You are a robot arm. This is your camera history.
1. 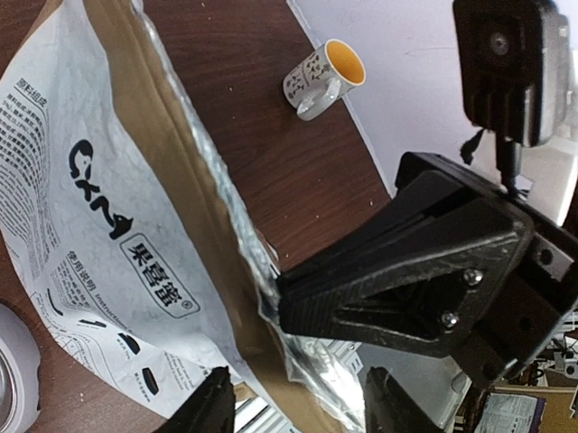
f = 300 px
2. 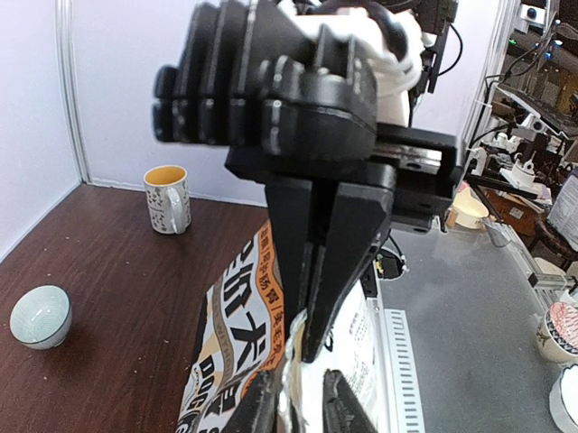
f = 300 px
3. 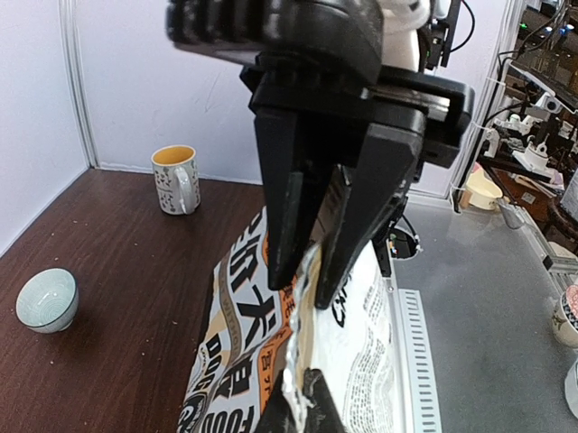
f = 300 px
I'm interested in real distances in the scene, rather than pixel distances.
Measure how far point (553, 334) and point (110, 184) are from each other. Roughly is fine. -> 103 cm
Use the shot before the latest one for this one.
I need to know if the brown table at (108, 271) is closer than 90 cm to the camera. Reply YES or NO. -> YES
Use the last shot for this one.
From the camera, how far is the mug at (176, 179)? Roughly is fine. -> Roughly 53 cm from the viewpoint.
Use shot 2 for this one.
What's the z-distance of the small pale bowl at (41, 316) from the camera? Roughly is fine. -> Roughly 35 cm.
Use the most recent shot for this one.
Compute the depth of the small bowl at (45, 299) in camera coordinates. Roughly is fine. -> Roughly 35 cm from the viewpoint.
